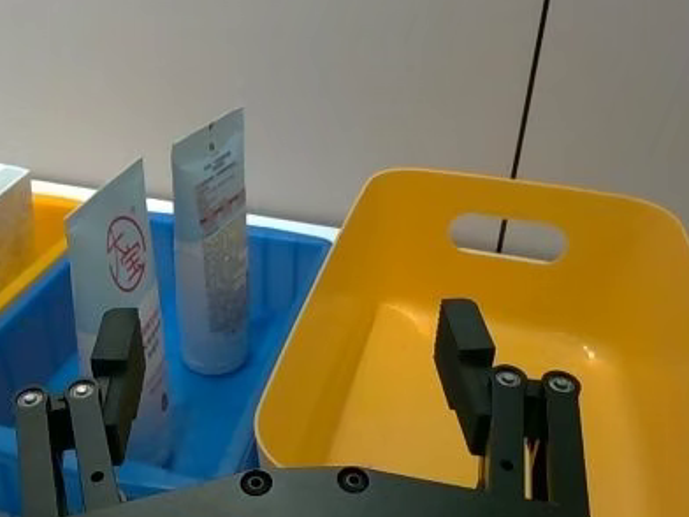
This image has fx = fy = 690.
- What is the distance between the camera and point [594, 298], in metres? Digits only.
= 0.440
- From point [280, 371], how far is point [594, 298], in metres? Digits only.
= 0.233
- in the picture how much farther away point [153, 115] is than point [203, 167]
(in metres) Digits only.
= 0.240
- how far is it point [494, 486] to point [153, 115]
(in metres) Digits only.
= 0.553
